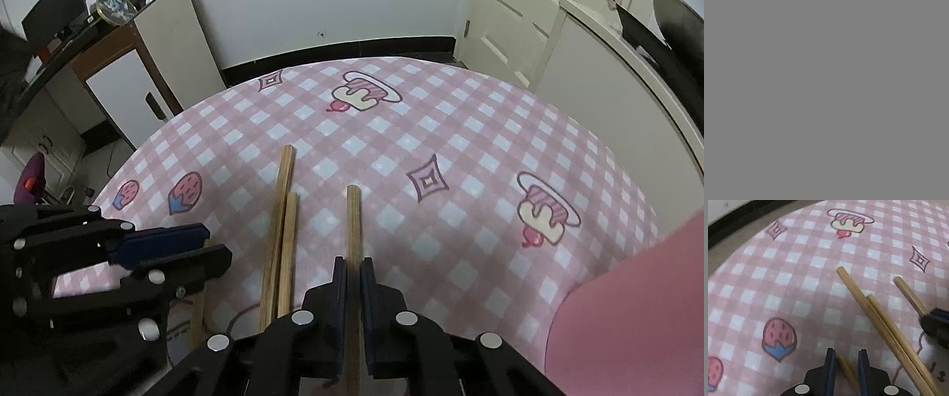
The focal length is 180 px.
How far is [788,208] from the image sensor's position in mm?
1329

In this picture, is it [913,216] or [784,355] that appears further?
[913,216]

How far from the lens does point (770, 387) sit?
112 millimetres

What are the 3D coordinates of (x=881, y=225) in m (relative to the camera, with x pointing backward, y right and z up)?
(-0.194, 0.059, 0.083)

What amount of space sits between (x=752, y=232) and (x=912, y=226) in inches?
48.94

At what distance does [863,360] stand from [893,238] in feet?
0.457

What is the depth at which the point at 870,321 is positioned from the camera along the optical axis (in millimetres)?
138

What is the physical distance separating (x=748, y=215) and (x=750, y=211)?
0.034m

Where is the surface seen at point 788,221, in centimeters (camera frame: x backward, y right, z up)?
(-19.2, -4.6, 8.5)

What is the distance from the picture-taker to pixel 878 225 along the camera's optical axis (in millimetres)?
194

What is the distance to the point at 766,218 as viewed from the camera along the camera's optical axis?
4.133 ft

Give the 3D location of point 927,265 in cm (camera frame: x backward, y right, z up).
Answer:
(-16.9, 10.0, 3.5)

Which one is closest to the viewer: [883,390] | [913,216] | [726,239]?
[883,390]

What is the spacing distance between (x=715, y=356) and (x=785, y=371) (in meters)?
0.060

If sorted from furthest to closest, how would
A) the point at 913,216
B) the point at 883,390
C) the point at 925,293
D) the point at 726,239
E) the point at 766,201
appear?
the point at 766,201, the point at 726,239, the point at 913,216, the point at 925,293, the point at 883,390

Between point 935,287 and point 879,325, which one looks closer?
point 879,325

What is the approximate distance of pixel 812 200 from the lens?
1.383m

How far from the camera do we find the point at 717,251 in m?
1.108

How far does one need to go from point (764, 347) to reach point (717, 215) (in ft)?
4.554

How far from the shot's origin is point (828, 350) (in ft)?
0.375

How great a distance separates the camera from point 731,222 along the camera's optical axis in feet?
3.920

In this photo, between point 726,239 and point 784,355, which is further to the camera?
point 726,239

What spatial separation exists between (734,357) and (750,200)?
4.702 ft
